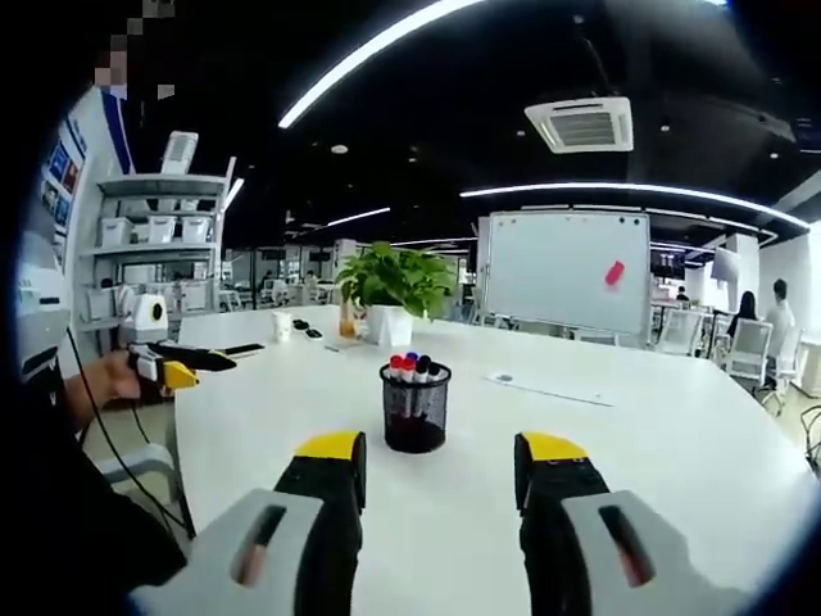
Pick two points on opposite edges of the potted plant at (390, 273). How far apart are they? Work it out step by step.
True span ≈ 25.3 cm
Endpoints: (372, 245), (419, 316)
Apparent span = √((419 - 372)² + (316 - 245)²) = 85 px
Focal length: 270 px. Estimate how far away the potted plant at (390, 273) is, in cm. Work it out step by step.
Depth = focal length · true span / apparent span = 270 · 25.3 / 85 = 80.4 cm
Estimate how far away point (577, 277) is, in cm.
118.8
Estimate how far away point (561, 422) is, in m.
0.37
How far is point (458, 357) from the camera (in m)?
0.75
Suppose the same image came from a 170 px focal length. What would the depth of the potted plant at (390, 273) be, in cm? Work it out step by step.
Depth = focal length · true span / apparent span = 170 · 25.3 / 85 = 50.6 cm
